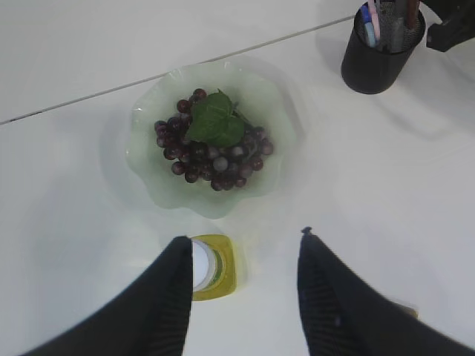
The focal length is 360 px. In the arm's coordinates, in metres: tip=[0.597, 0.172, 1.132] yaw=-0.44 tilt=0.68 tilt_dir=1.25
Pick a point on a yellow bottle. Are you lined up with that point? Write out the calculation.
Yellow bottle: at (215, 279)
Going straight down, the gripper lands at: (266, 276)
Offset right in the image: about -0.041 m
Offset up in the image: about -0.005 m
Image right, in the arm's axes = (cos(yaw), sin(yaw)) = (cos(-0.44), sin(-0.44)) = (0.905, -0.426)
Image up, in the arm's axes = (-sin(yaw), cos(yaw)) = (0.426, 0.905)
Move = offset right * image right + offset up * image up = -0.041 * (0.905, -0.426) + (-0.005) * (0.426, 0.905) = (-0.039, 0.013) m
Goal = tip + move = (0.597, 0.172) + (-0.039, 0.013) = (0.558, 0.185) m
Distance to move = sqrt((-0.039)^2 + 0.013^2) = 0.041 m
Lined up (within 0.02 m)? 0.041 >= 0.02, so no
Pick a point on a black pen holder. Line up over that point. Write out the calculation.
Black pen holder: at (369, 70)
Going straight down, the gripper lands at: (266, 276)
Offset right in the image: about 0.138 m
Offset up in the image: about 0.259 m
Image right, in the arm's axes = (cos(yaw), sin(yaw)) = (cos(-0.44), sin(-0.44)) = (0.905, -0.426)
Image up, in the arm's axes = (-sin(yaw), cos(yaw)) = (0.426, 0.905)
Move = offset right * image right + offset up * image up = 0.138 * (0.905, -0.426) + 0.259 * (0.426, 0.905) = (0.235, 0.176) m
Goal = tip + move = (0.597, 0.172) + (0.235, 0.176) = (0.832, 0.348) m
Distance to move = sqrt(0.235^2 + 0.176^2) = 0.294 m
Lined up already (within 0.02 m)? 0.294 >= 0.02, so no
